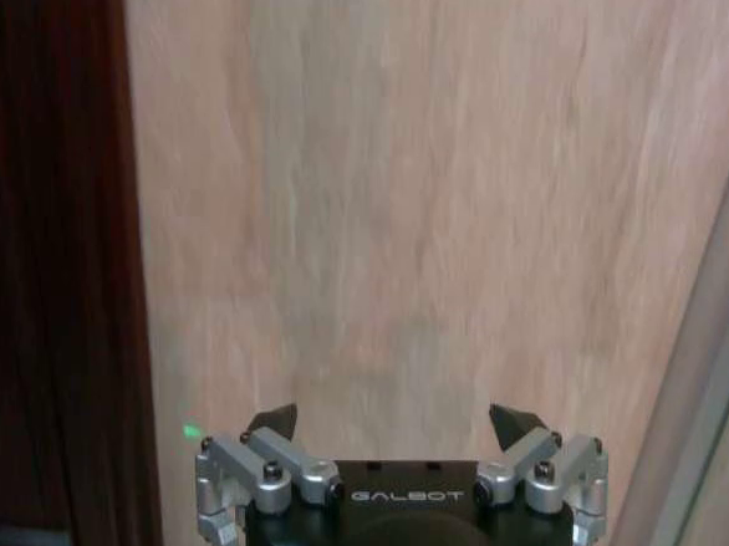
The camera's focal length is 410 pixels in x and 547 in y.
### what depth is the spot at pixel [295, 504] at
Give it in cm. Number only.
13.1

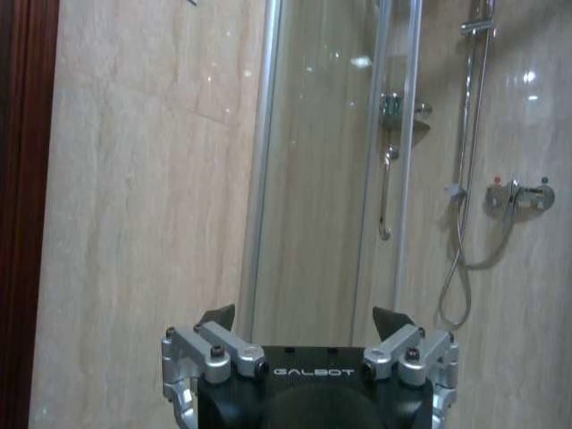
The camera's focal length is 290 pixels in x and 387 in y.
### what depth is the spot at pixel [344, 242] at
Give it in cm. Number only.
72.4

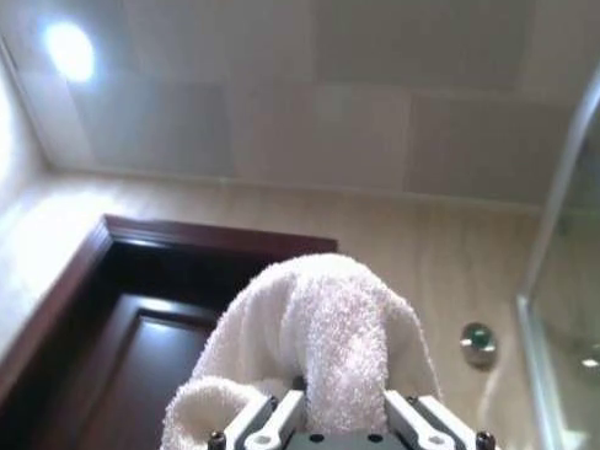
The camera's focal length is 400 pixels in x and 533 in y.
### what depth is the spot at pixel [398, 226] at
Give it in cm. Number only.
127.0

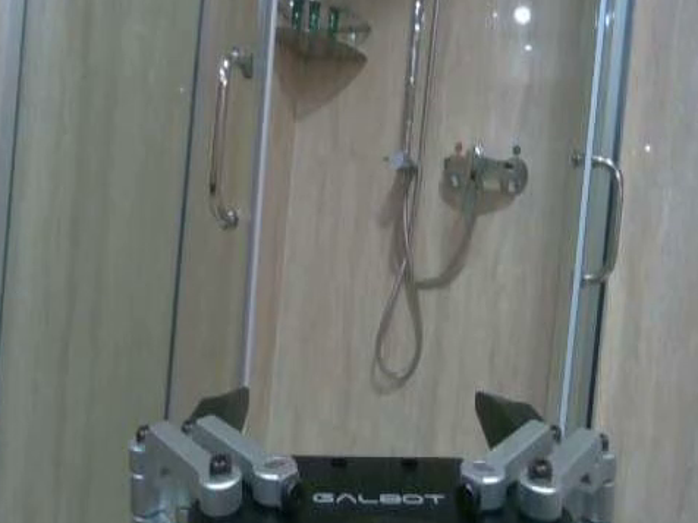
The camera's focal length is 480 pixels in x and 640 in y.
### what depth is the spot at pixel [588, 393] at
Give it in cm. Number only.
75.8

